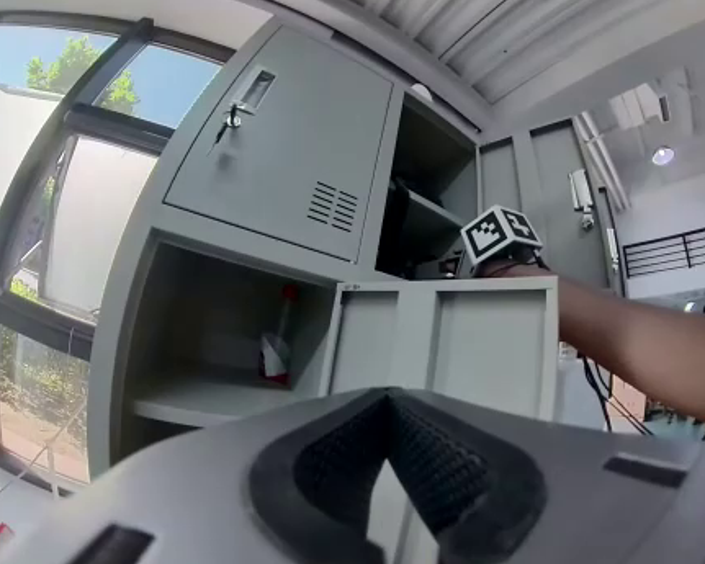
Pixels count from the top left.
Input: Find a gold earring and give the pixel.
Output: can't see any gold earring
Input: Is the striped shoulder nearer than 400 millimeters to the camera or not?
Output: no striped shoulder in this image
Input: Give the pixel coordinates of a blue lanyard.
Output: not in frame
Input: Please tell me the depth of the surface at (442, 342) as seen from the camera. Answer in millimetres. Number only.
Output: 225
Input: I want the one farther from the camera, the surface at (439, 308) or the surface at (403, 113).
Output: surface at (403, 113)
Input: what depth is the small red-capped bottle at
Answer in millimetres. Number only.
Output: 533
